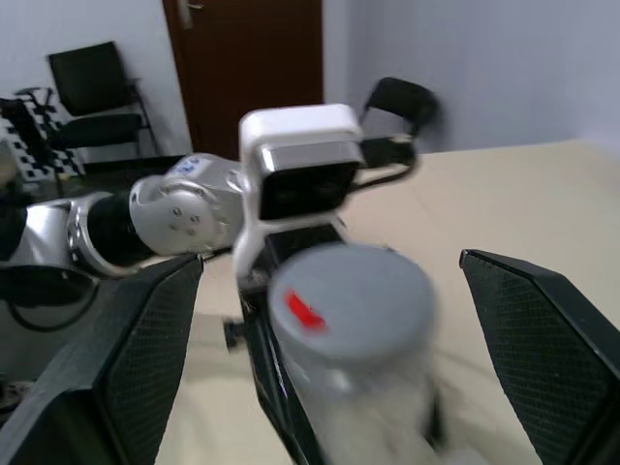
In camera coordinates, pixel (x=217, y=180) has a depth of 25.0 cm.
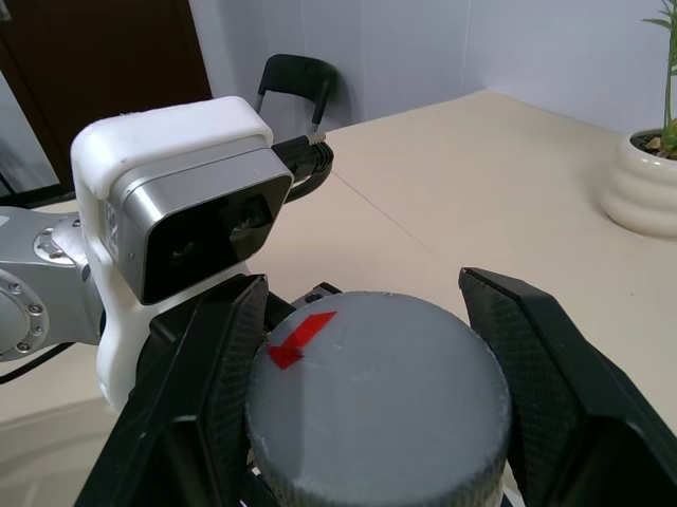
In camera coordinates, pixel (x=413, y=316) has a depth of 8.5 cm.
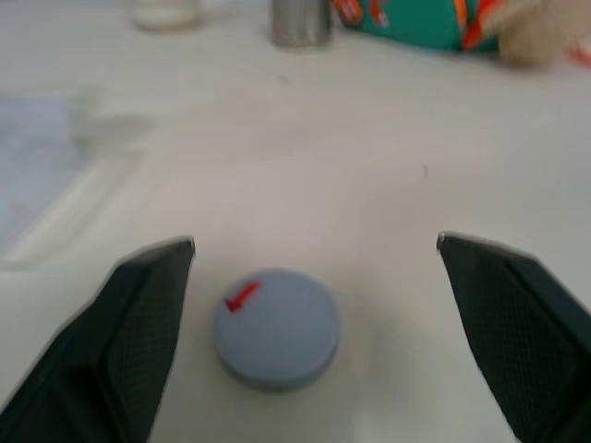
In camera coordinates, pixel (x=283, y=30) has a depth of 40.1 cm.
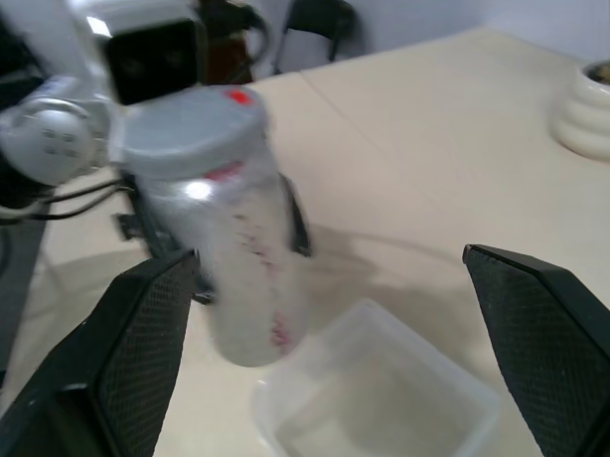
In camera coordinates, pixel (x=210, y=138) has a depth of 11.4 cm.
